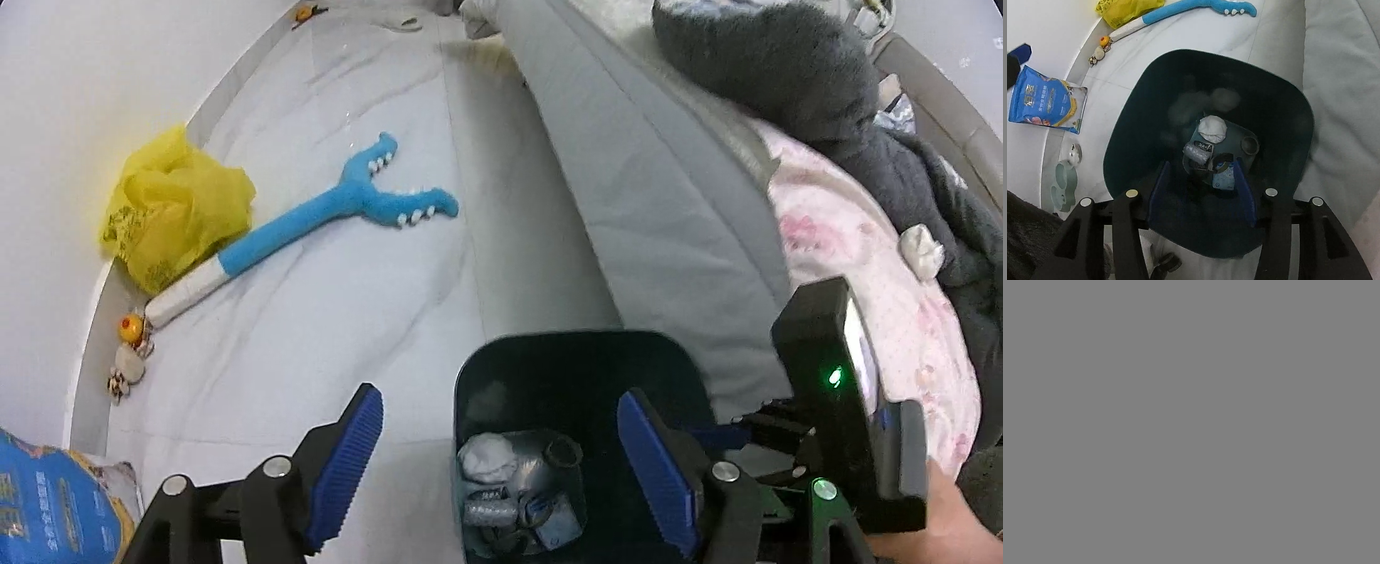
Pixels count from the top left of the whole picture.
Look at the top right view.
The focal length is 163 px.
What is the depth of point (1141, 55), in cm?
57.4
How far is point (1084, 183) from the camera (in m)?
0.520
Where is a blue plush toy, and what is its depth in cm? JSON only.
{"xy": [1202, 3], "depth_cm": 54.3}
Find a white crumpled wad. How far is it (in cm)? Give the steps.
Position in the image: (1212, 128)
Opposite edges: (1199, 123), (1225, 134)
Span in pixels = sqrt((1225 - 1199)**2 + (134 - 123)**2) = 28 px
True span ~ 7.5 cm
Distance = focal length * true span / span in pixels = 163 * 7.5 / 28 = 43.7 cm
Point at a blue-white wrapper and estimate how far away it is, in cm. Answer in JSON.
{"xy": [1223, 179], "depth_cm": 39.6}
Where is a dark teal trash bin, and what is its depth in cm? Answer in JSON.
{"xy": [1138, 126], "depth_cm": 23.0}
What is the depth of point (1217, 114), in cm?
43.6
